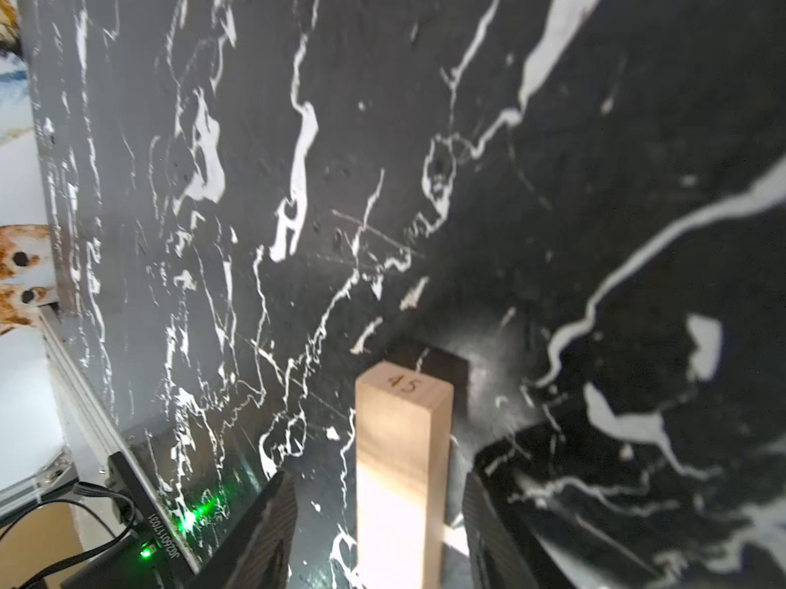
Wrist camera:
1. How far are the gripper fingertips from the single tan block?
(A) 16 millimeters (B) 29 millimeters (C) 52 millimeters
A
